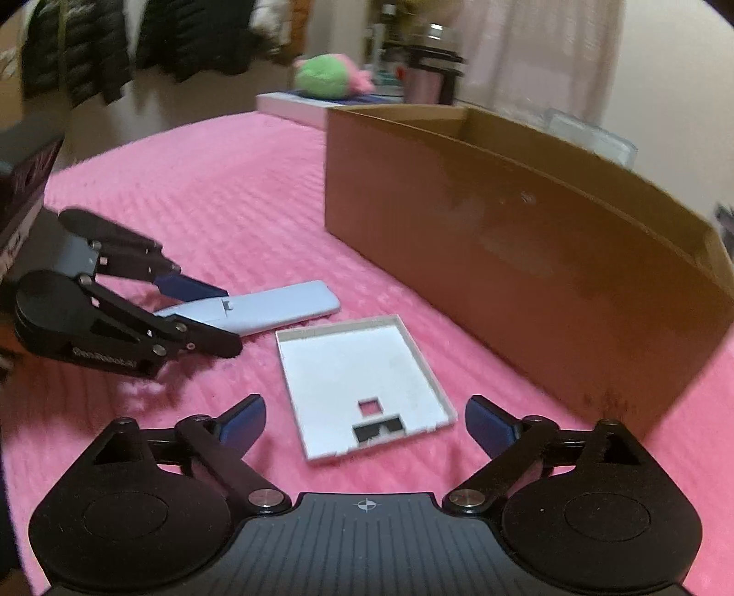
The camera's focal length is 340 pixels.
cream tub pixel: no cream tub in this image
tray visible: yes
